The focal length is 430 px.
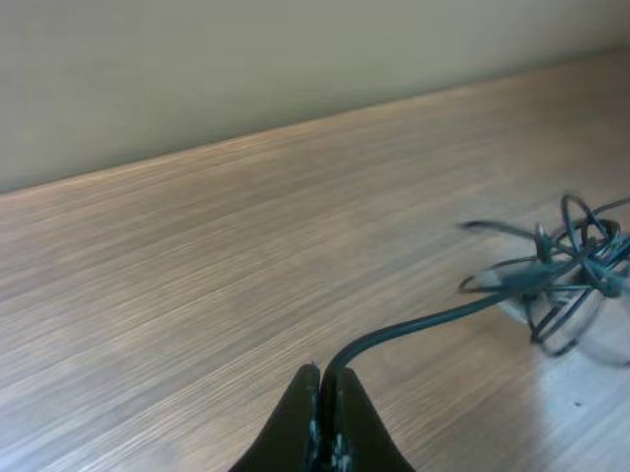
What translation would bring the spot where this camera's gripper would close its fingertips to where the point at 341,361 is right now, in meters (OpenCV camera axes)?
(0.023, 0.084, 0.305)

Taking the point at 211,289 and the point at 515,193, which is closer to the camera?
the point at 211,289

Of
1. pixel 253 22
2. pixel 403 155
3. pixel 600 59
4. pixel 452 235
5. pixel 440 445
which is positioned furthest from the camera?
pixel 600 59

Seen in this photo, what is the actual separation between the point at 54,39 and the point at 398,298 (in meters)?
0.381

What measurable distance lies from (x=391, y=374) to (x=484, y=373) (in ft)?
0.332

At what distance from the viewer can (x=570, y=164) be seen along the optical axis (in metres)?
0.626

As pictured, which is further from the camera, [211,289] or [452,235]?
[452,235]

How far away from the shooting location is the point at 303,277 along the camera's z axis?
438 mm

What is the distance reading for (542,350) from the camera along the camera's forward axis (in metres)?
0.450

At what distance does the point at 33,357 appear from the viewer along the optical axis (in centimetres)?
35.1

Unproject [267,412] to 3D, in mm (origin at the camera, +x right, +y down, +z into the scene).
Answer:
(-41, 151, 365)

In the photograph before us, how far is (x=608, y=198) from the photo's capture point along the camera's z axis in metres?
0.604

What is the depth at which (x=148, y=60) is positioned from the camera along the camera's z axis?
39.0 cm

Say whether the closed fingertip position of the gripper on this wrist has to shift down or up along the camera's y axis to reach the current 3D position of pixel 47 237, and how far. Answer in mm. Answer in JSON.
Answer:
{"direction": "up", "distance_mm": 32}

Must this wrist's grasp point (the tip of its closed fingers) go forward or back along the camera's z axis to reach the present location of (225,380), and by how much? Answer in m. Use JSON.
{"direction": "forward", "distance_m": 0.276}

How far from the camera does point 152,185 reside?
18.03 inches

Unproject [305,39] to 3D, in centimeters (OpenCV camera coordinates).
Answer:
(-1.0, -21.1, 45.7)

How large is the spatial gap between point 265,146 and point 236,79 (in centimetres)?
8.7

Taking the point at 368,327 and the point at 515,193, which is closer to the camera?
the point at 368,327

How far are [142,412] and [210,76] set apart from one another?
1.053 feet

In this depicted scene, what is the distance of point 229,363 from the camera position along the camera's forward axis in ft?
1.244

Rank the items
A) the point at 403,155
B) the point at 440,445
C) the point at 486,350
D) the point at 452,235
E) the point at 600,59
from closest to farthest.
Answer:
the point at 440,445, the point at 486,350, the point at 452,235, the point at 403,155, the point at 600,59

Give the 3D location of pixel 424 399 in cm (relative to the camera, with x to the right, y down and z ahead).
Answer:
(10.4, 15.5, 39.7)

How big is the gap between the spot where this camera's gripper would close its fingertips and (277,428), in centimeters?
3.1

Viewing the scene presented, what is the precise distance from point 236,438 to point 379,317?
0.175 m

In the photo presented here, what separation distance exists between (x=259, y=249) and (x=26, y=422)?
0.237 meters

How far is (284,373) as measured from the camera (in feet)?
1.262
